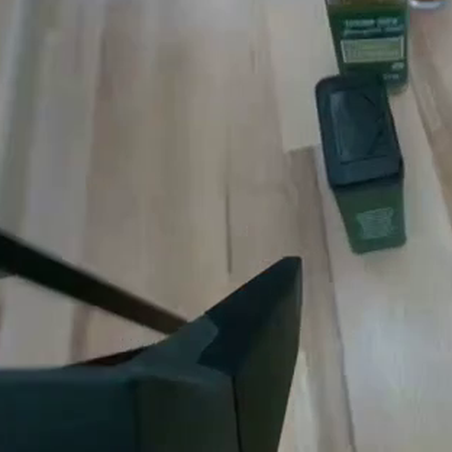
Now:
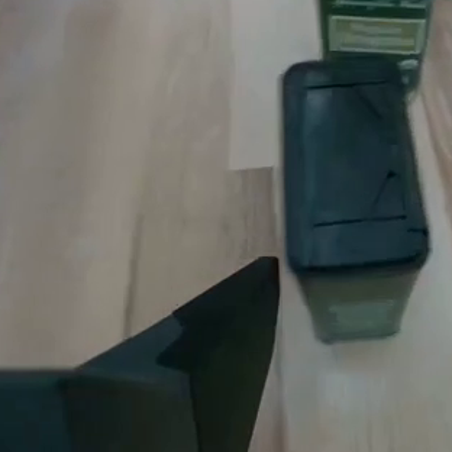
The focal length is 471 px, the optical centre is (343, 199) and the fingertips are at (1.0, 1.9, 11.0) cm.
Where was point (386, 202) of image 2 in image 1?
[379, 148]
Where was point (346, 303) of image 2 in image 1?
[365, 212]
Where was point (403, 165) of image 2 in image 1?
[386, 127]
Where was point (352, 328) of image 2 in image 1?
[373, 235]
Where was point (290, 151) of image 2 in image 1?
[327, 130]
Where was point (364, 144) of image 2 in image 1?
[364, 120]
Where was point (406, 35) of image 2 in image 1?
[392, 48]
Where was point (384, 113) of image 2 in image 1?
[376, 103]
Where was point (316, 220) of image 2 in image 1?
[341, 160]
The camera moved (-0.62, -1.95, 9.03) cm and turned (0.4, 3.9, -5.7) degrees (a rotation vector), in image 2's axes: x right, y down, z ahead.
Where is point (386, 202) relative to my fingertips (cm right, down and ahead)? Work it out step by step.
In image 1: (379, 148)
Lens distortion: small
Corrected for the turn = (379, 148) rotated by (-0.4, -3.9, 5.7) degrees = (352, 154)
Disparity in y = 154 - 202 = -48 px
Pixels from centre = 154 - 199 = -45 px
Depth = (focal length * move down - pixels from centre * move ahead) / disparity = (471 * (-1.95) - (-45) * 9.03) / (-48) = (-918.45 - (-406.35)) / (-48) = -512.1 / (-48) = 10.7 cm
Right of the camera = (x - centre x) * depth / focal length = (386 - 343) * 10.7 / 471 = 1.0 cm
Down from the camera = (y - centre y) * depth / focal length = (202 - 199) * 10.7 / 471 = 0.1 cm
From the fingertips = (right, down, depth) - fingertips = (1.0, 0.1, 10.7) - (1.0, 1.9, 11.0) = (0.0, -1.8, -0.3) cm
Between the fingers? no
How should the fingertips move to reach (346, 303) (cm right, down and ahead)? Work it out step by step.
In image 1: (365, 212)
Lens distortion: small
Corrected for the turn = (365, 212) rotated by (-0.4, -3.9, 5.7) degrees = (331, 216)
Disparity in y = 216 - 303 = -87 px
Pixels from centre = 216 - 199 = 17 px
Depth = (focal length * move down - pixels from centre * move ahead) / disparity = (471 * (-1.95) - 17 * 9.03) / (-87) = (-918.45 - 153.51) / (-87) = -1071.96 / (-87) = 12.3 cm
Right of the camera = (x - centre x) * depth / focal length = (346 - 343) * 12.3 / 471 = 0.1 cm
Down from the camera = (y - centre y) * depth / focal length = (303 - 199) * 12.3 / 471 = 2.7 cm
From the fingertips = (right, down, depth) - fingertips = (0.1, 2.7, 12.3) - (1.0, 1.9, 11.0) = (-0.9, 0.8, 1.3) cm
Between the fingers? maybe
